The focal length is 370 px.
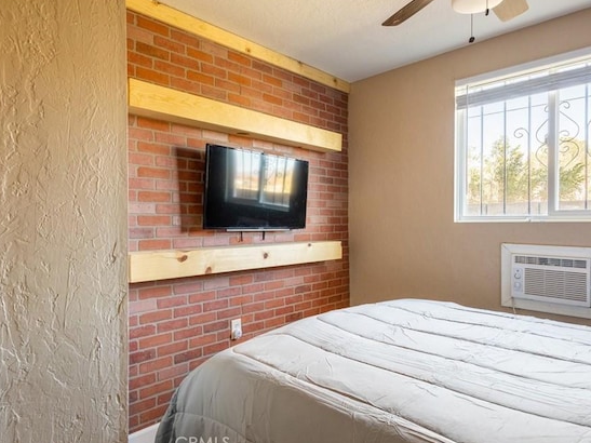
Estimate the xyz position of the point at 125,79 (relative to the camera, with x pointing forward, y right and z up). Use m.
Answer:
(1.29, -0.60, 0.50)

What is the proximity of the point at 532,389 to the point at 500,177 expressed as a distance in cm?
198

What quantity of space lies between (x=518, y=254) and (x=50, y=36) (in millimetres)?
2778

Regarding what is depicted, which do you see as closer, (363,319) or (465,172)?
(363,319)

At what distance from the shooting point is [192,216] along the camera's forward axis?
233cm

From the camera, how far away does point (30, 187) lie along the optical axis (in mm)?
1061

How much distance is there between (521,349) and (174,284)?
1.77 meters

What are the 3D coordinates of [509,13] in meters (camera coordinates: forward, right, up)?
(1.91, 1.07, 1.04)

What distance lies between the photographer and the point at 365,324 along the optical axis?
174 cm

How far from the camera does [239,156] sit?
7.98 feet

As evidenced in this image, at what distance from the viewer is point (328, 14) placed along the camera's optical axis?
7.54 feet

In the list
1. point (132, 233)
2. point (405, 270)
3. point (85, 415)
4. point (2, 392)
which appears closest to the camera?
point (2, 392)

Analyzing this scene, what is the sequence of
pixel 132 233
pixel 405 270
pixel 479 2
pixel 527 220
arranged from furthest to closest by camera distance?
pixel 405 270 → pixel 527 220 → pixel 132 233 → pixel 479 2

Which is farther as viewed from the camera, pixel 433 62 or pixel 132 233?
pixel 433 62

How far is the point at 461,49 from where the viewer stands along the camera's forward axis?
2.82 m

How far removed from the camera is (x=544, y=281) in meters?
2.45

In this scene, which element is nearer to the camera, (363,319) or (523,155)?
(363,319)

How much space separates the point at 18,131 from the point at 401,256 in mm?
2752

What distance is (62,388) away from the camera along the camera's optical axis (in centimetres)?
114

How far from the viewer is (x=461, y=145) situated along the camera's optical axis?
2892mm

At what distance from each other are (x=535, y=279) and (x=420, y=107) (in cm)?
151

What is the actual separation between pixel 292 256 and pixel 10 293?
199 centimetres

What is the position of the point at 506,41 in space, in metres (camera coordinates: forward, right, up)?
(2.63, 1.45, 1.24)
